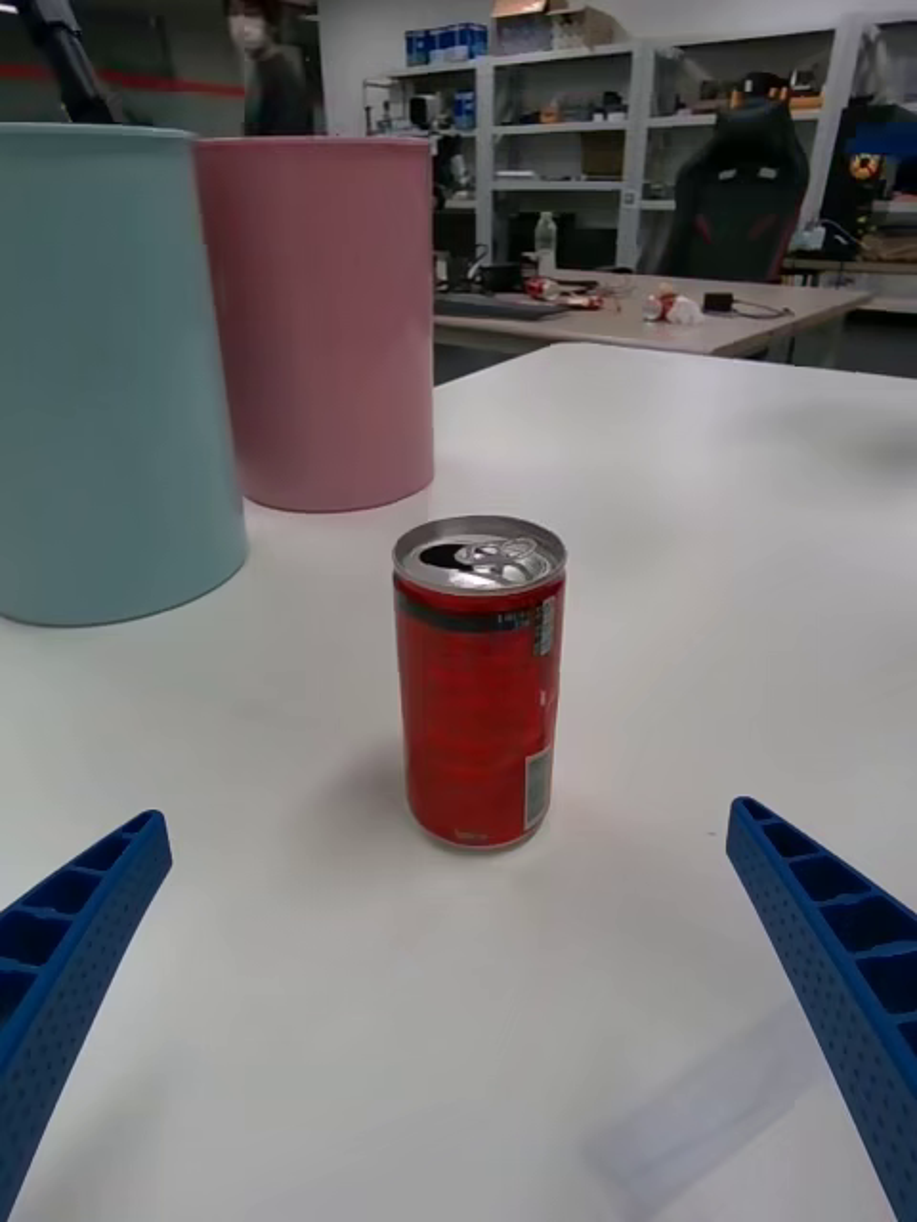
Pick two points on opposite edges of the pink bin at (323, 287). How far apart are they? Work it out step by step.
Physical size ≈ 21.7 cm
Edge pixels: (313, 139), (323, 509)
Apparent size = sqrt((323 - 313)^2 + (509 - 139)^2) = 370 px
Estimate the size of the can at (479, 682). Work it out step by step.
Physical size ≈ 11.0 cm
Edge pixels: (479, 518), (479, 848)
Apparent size = 848 - 518 = 330 px
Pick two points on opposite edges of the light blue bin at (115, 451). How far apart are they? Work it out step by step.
Physical size ≈ 22.4 cm
Edge pixels: (123, 128), (123, 619)
Apparent size = 619 - 128 = 491 px
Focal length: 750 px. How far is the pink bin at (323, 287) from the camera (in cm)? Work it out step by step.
Depth = focal length * physical size / apparent size = 750 * 21.7 / 370 = 44.0 cm
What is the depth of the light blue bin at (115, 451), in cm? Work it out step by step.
Depth = focal length * physical size / apparent size = 750 * 22.4 / 491 = 34.2 cm
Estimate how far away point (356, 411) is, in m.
0.488
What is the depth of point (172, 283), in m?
0.350
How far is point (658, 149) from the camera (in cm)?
622.4
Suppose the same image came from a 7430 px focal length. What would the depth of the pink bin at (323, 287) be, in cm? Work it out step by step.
Depth = focal length * physical size / apparent size = 7430 * 21.7 / 370 = 435.8 cm
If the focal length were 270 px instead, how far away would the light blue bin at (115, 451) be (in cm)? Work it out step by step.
Depth = focal length * physical size / apparent size = 270 * 22.4 / 491 = 12.3 cm
